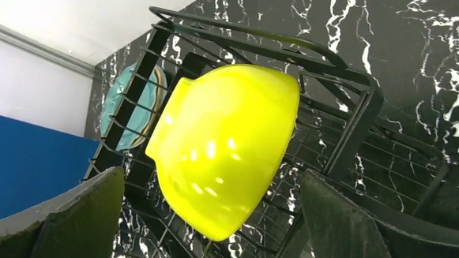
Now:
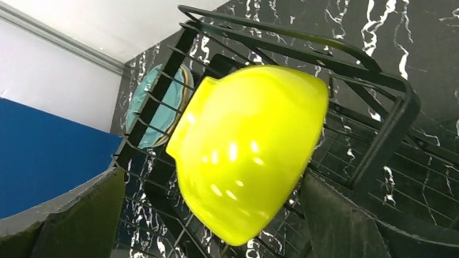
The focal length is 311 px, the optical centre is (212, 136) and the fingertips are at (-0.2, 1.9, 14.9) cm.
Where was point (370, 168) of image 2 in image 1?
[341, 158]
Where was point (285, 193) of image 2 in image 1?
[264, 187]
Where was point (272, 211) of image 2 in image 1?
[252, 204]
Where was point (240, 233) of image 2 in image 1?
[222, 228]
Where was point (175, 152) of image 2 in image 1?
[155, 153]
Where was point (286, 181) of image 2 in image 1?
[264, 175]
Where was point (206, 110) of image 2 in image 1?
[183, 111]
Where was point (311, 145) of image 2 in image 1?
[286, 139]
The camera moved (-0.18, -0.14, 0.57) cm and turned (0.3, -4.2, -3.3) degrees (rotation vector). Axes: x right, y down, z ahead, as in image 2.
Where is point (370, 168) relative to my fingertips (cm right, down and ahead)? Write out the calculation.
Match in image 1: (341, 158)
Lens distortion: small
Without the rotation = (341, 158) rotated by (-0.3, 4.2, 3.3) degrees = (367, 169)
Disparity in x = 367 − 370 = -3 px, too small to triangulate
Depth by eye ≈ 14.0 cm
Right of the camera = (x − centre x) × depth / focal length = (370 − 212) × 14.0 / 311 = 7.1 cm
Down from the camera = (y − centre y) × depth / focal length = (168 − 136) × 14.0 / 311 = 1.4 cm
Offset = (right, down, depth) − fingertips = (7.1, 1.4, 14.0) − (-0.2, 1.9, 14.9) = (7.3, -0.5, -0.9) cm
Between the fingers? no
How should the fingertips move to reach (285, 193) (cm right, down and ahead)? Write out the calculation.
Match in image 1: (264, 187)
Lens distortion: small
Without the rotation = (264, 187) rotated by (-0.3, 4.2, 3.3) degrees = (285, 193)
Disparity in x = 285 − 285 = 0 px, too small to triangulate
Depth by eye ≈ 14.1 cm
Right of the camera = (x − centre x) × depth / focal length = (285 − 212) × 14.1 / 311 = 3.3 cm
Down from the camera = (y − centre y) × depth / focal length = (193 − 136) × 14.1 / 311 = 2.6 cm
Offset = (right, down, depth) − fingertips = (3.3, 2.6, 14.1) − (-0.2, 1.9, 14.9) = (3.5, 0.7, -0.8) cm
Between the fingers? maybe
